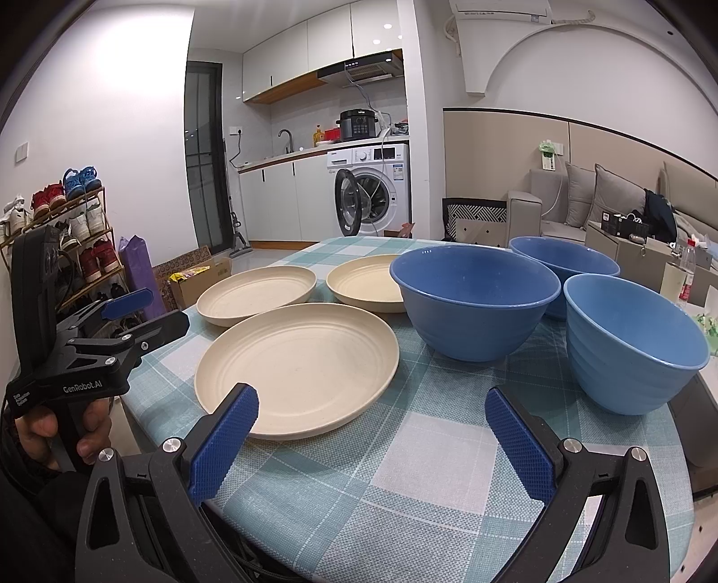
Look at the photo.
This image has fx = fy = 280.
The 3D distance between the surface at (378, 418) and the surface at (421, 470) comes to 2.2 inches.
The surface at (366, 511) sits 5.3 inches from the camera.
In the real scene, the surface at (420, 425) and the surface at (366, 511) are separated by 3.2 inches, point to point.
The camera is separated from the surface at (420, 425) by 7.7 inches.
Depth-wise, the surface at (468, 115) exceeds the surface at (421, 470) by 60.2 inches.
